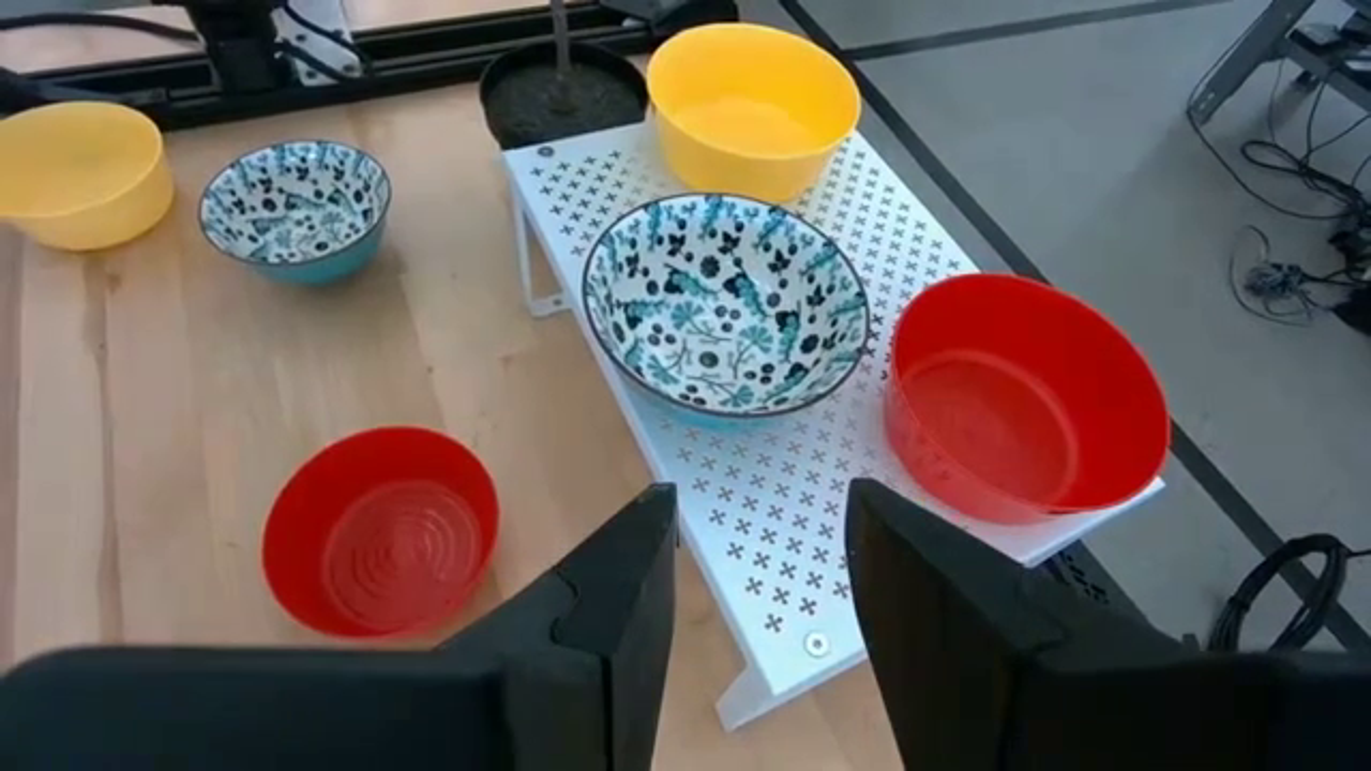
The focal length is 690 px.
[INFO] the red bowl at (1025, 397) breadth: 12.0 cm
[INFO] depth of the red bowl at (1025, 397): 33.5 cm
